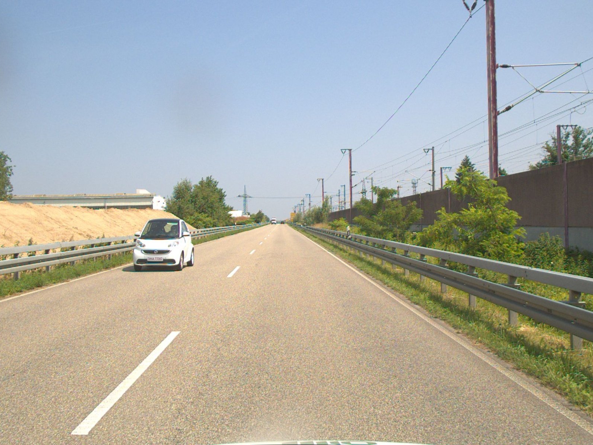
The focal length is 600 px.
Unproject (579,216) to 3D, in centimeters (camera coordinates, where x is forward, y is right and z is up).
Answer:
(2070, 980, 22)

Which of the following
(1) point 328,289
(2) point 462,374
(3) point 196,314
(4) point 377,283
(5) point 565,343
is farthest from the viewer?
(4) point 377,283

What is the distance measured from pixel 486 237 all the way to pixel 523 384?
13239 millimetres

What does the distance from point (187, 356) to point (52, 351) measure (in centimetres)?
166

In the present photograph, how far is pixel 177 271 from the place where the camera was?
18.4m

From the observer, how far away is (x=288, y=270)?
18565mm

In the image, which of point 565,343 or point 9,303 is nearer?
point 565,343

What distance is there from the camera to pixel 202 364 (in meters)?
6.36

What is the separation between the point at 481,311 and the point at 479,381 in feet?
13.9

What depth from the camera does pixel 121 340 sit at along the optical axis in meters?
7.67

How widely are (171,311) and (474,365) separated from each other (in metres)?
5.38

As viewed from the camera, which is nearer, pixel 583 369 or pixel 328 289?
pixel 583 369

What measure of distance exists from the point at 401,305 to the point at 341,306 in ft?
4.18

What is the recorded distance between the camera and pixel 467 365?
6501 mm

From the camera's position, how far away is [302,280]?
51.1 ft

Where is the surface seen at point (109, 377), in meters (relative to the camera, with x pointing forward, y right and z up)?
(5.84, -1.83, -1.44)

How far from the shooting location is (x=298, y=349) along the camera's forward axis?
7.25 m

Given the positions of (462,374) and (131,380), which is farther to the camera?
(462,374)

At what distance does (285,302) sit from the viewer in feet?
37.1

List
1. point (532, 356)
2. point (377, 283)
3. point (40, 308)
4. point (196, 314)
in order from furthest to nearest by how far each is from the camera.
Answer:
point (377, 283)
point (40, 308)
point (196, 314)
point (532, 356)

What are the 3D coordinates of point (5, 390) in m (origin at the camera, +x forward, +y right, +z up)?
(5.42, -2.63, -1.45)

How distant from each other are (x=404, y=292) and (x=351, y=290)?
46.9 inches

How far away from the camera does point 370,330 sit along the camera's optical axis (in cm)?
866
